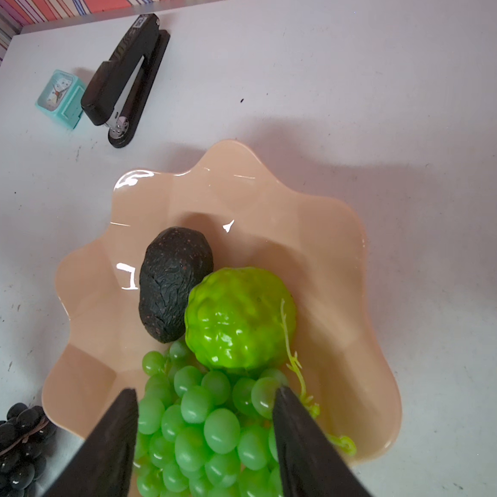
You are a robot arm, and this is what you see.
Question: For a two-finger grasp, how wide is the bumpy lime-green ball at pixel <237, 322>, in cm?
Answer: 7.0 cm

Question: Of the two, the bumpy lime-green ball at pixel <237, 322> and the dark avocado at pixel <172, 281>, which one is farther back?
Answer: the dark avocado

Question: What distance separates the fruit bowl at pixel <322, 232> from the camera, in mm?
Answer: 183 mm

